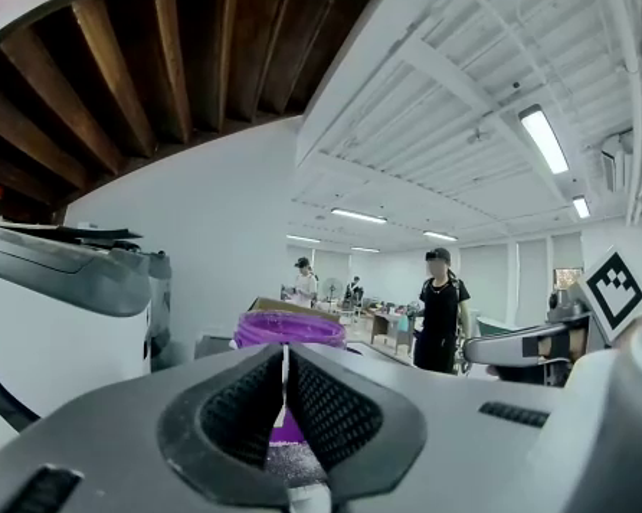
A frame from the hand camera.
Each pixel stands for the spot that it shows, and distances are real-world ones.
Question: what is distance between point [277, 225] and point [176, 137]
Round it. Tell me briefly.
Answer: I get 1.0 m.

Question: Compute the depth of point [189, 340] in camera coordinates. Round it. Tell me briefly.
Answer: Estimated at 1.3 m.

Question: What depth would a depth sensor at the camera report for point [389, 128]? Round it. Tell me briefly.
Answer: Around 2.1 m.

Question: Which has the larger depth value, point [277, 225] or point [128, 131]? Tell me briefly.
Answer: Point [277, 225] is more distant.

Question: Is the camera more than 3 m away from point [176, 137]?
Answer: No.

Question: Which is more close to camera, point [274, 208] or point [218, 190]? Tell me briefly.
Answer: Pretty sure it's point [218, 190].

